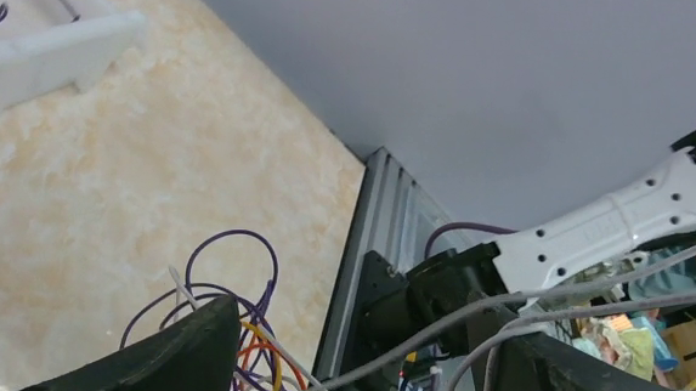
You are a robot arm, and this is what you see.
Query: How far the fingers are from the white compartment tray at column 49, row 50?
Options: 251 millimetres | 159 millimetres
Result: 251 millimetres
